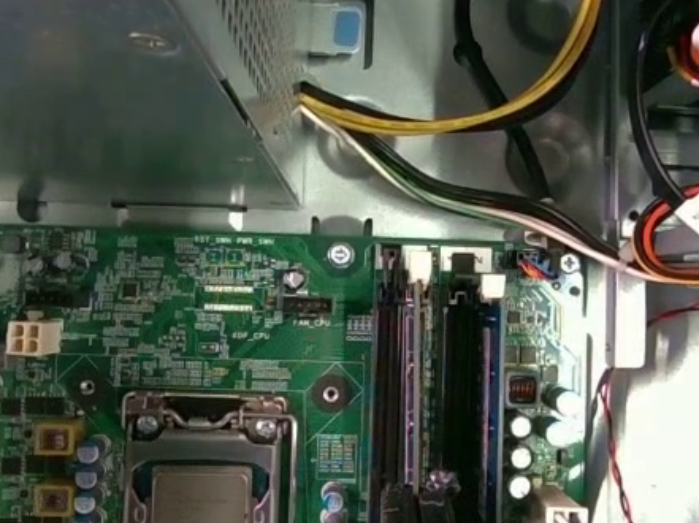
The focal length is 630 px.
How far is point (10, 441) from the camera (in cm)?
19.1
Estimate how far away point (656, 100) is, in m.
0.20
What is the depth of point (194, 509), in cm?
18.7
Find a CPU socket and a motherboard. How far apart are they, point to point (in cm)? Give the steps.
CPU socket: at (211, 469), depth ≈ 18.9 cm
Motherboard: at (119, 416), depth ≈ 19.2 cm
Offset in the image plane ≈ 3.3 cm
Depth offset = 19.2 - 18.9 = 0.3 cm
Distance = √(offset in the image plane² + depth offset²) = √(3.3² + 0.3²) = 3.3 cm
